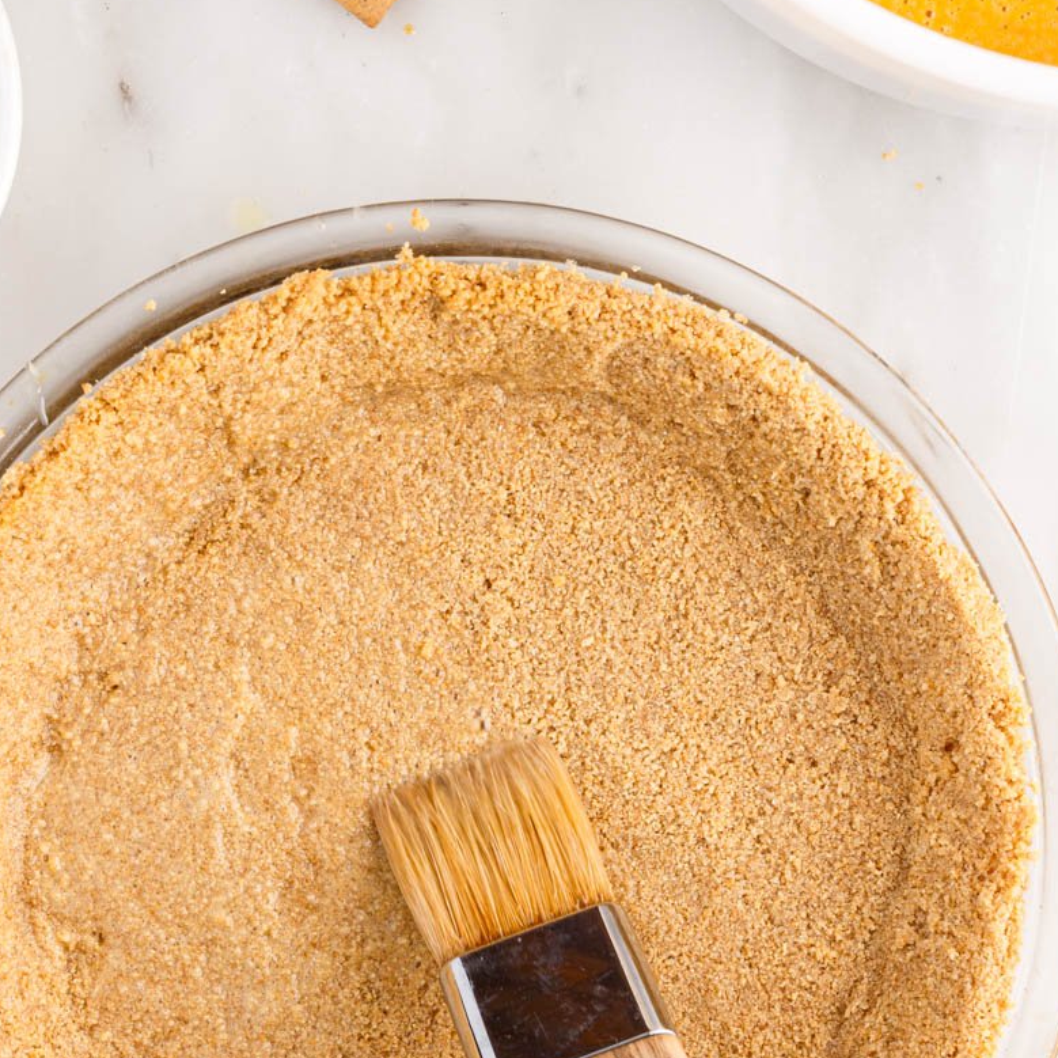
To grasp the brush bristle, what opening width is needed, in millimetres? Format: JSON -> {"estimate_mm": 39}
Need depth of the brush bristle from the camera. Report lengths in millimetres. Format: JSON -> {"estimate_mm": 474}
